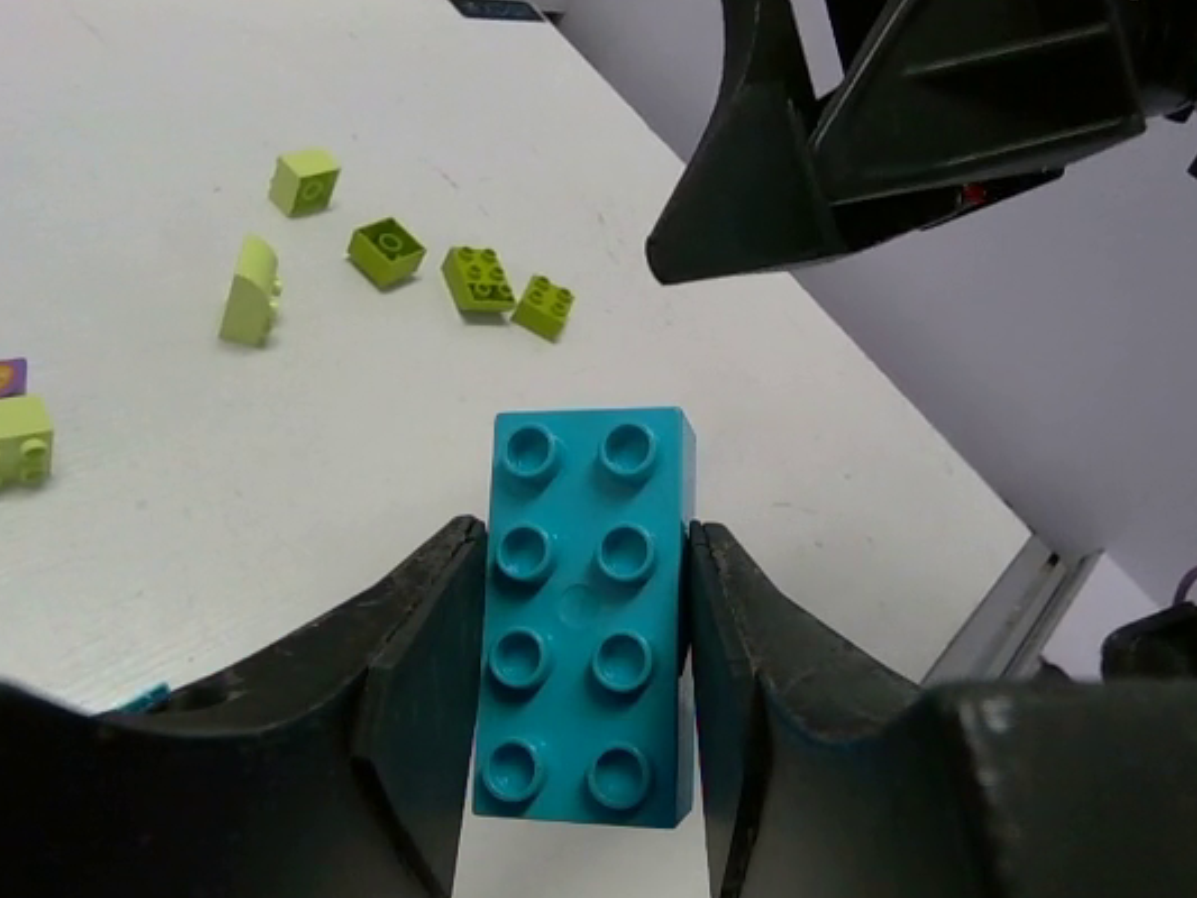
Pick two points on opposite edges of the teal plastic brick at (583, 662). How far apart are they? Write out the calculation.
True size: about 6.2 cm
Opposite edges: (582, 821), (587, 411)
Size in the image = sqrt((587 - 582)^2 + (821 - 411)^2) = 410 px
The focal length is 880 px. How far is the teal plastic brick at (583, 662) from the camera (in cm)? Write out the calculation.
Depth = focal length * true size / size in the image = 880 * 6.2 / 410 = 13.3 cm
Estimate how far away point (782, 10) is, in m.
0.266
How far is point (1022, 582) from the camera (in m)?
0.683
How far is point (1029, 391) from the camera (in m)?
0.756
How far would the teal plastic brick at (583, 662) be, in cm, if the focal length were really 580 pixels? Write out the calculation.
Depth = focal length * true size / size in the image = 580 * 6.2 / 410 = 8.8 cm
